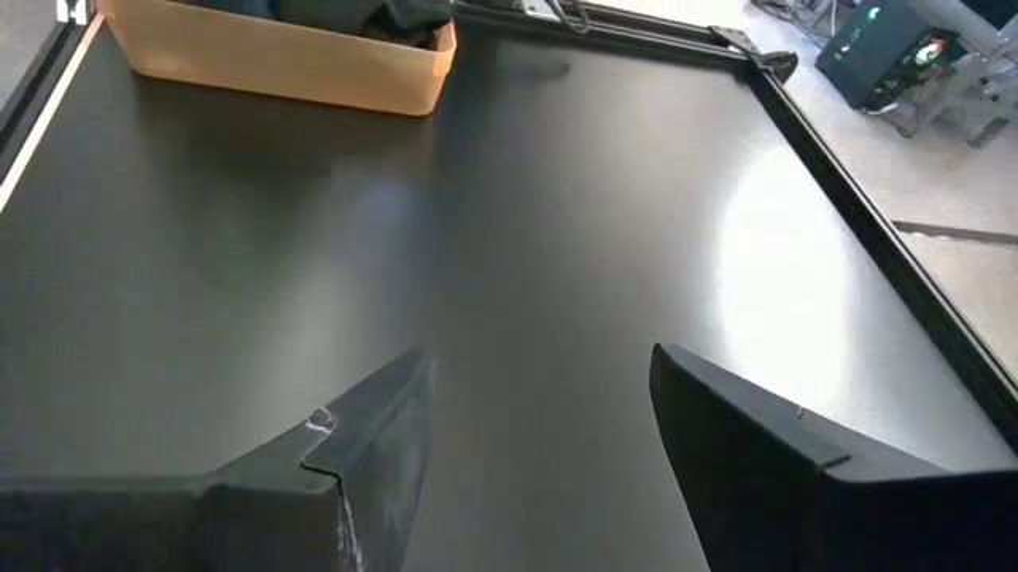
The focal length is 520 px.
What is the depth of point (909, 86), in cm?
277.7
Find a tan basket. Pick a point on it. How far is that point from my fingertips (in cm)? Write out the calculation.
Where the fingertips would meet: at (555, 369), depth ≈ 10.9 cm
Tan basket: at (185, 42), depth ≈ 37.2 cm
Ahead = object depth − fingertip depth = 37.2 − 10.9 = 26.3 cm
Right of the fingertips ≈ -24.2 cm
Down from the fingertips ≈ -19.2 cm
Straight-line distance = √(ahead² + right² + down²) = √(26.3² + (-24.2)² + (-19.2)²) = 40.6 cm
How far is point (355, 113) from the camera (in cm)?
43.6
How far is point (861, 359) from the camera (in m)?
0.420
